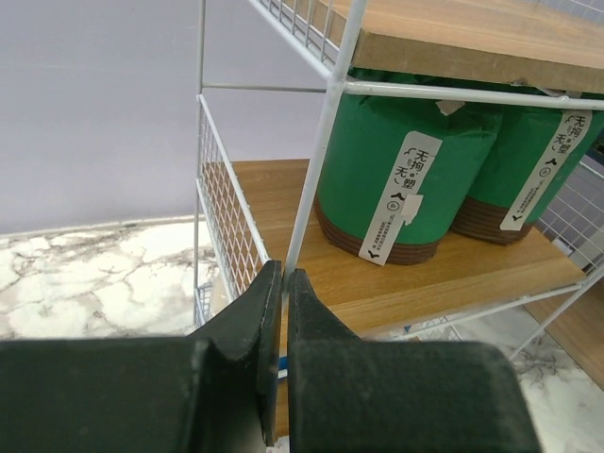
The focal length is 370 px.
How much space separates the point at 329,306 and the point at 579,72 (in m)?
0.17

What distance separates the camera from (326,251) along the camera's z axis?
27.0cm

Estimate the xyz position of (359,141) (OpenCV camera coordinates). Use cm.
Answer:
(3.4, -5.5, 22.7)

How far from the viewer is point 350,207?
254 millimetres

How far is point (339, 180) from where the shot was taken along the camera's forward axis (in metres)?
0.25

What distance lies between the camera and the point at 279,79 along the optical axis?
530 millimetres

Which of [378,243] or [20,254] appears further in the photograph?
[20,254]

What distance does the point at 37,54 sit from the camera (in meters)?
0.40

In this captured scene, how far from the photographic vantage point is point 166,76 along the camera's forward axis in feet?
1.54

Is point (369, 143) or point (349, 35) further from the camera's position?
point (369, 143)

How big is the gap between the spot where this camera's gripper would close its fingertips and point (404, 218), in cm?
12.3

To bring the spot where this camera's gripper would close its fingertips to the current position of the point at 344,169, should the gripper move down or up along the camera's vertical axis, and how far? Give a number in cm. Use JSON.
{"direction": "up", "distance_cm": 5.9}

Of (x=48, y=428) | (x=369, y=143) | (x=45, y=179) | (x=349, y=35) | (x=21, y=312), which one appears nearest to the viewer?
(x=48, y=428)

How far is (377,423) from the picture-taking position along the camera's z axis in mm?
30

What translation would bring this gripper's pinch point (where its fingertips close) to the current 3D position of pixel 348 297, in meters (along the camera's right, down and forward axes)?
(0.035, 0.025, 0.092)

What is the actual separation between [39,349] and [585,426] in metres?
0.66

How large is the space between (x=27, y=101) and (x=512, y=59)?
0.51 m

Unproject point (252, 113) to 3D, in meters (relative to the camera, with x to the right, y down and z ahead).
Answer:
(-0.078, -0.175, 0.552)

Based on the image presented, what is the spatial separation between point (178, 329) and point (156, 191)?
0.750ft

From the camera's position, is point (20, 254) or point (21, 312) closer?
point (21, 312)

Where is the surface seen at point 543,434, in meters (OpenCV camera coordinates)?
(0.309, 0.263, 0.472)

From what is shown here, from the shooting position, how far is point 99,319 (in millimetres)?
460

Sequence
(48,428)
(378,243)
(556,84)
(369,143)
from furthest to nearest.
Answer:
(378,243) → (369,143) → (556,84) → (48,428)

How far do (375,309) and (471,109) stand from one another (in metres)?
0.14

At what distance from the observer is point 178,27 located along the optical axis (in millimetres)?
437

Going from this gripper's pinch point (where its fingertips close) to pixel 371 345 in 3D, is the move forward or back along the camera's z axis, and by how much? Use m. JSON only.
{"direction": "back", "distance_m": 0.115}

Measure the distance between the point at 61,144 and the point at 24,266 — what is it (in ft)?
0.56
